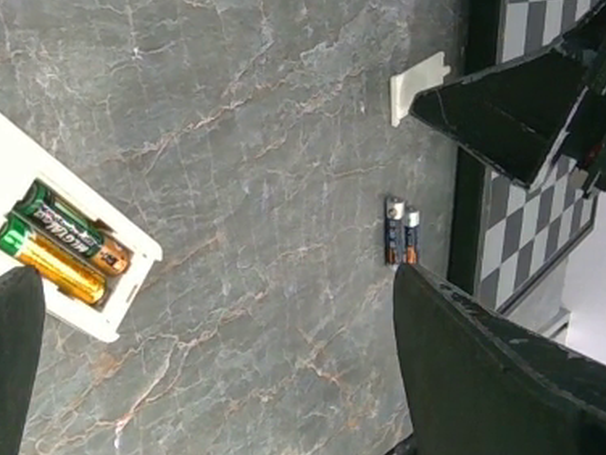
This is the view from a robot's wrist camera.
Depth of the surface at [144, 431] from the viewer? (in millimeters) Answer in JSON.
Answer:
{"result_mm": 266}
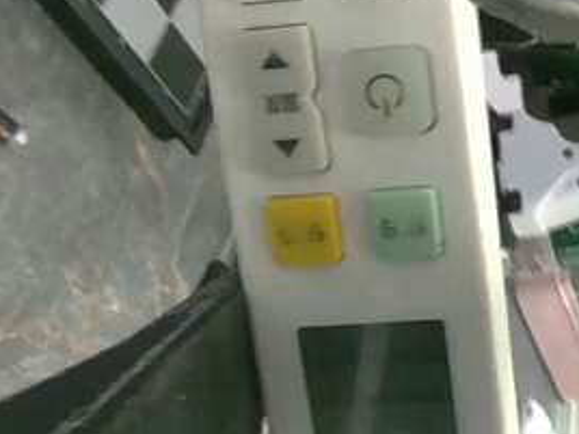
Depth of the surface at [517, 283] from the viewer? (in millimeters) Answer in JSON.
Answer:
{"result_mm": 923}
